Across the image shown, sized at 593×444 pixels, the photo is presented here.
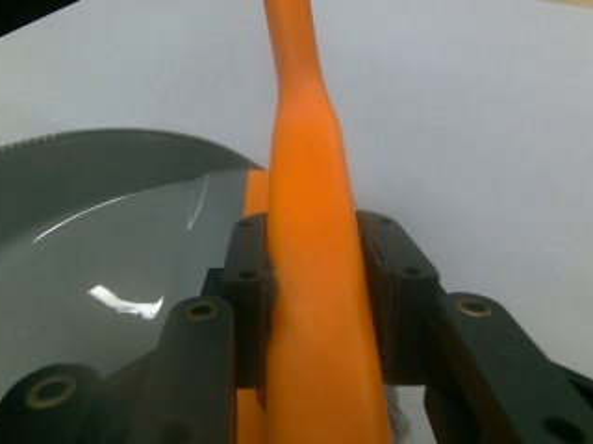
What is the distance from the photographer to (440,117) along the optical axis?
0.743 feet

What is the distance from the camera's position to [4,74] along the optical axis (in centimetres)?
28.4

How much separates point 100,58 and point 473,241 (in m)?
0.28

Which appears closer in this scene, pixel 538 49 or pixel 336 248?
pixel 336 248

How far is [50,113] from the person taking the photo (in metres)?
0.25

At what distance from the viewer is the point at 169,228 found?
0.18 meters

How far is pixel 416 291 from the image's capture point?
7.7 centimetres

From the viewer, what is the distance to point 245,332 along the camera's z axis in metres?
0.08

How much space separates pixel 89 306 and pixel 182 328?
0.11m

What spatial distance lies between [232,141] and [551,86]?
0.19 meters

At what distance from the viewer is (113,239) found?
0.18 m

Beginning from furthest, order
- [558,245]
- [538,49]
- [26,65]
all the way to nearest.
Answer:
[26,65]
[538,49]
[558,245]

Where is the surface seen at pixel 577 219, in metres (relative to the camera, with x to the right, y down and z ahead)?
(0.120, -0.001, 0.178)

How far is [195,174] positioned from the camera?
0.668 feet

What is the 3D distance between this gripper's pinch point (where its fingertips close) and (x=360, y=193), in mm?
87

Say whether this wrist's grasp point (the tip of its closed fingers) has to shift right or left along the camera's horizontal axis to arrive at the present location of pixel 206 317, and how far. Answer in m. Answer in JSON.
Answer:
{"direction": "left", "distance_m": 0.018}

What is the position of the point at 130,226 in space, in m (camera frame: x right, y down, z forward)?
(-0.078, 0.002, 0.184)

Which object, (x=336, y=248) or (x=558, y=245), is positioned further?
(x=558, y=245)

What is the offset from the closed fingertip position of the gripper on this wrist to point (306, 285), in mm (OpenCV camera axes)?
(-1, 7, -27)

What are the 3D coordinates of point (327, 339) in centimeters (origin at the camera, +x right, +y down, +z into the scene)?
(0.6, 2.3, 7.7)

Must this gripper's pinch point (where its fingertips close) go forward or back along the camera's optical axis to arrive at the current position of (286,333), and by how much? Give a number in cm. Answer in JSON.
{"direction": "back", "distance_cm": 3.4}

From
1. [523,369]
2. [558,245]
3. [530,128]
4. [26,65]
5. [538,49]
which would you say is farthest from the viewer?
[26,65]

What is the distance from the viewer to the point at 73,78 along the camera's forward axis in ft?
0.90

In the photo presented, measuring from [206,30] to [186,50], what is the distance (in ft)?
0.10

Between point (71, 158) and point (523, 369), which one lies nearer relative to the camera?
point (523, 369)

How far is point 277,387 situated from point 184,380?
0.96 inches

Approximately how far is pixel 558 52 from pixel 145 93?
0.27 m
